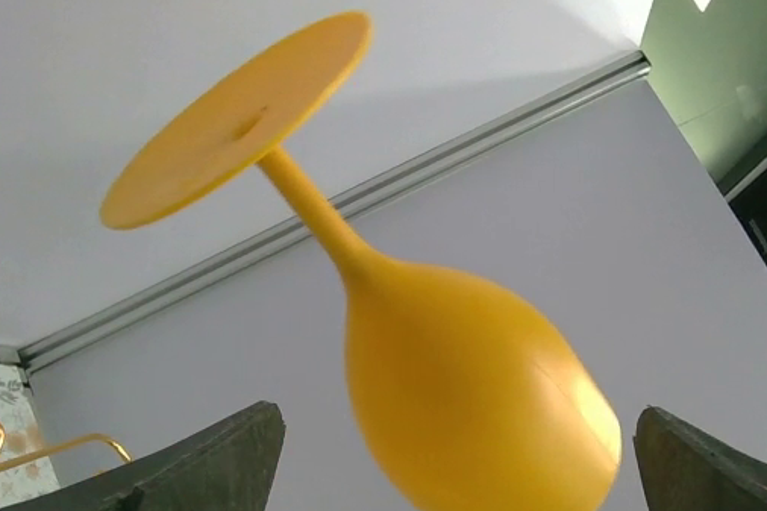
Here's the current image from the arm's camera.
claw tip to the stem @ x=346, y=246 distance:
5.8 centimeters.
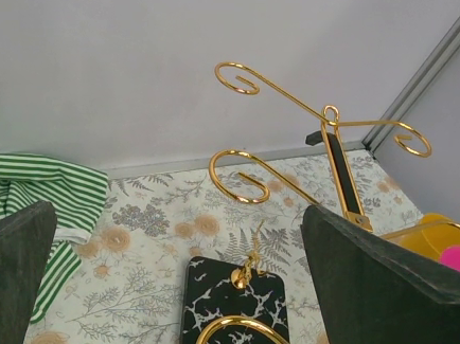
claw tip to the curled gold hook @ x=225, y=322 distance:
40.5 centimeters.
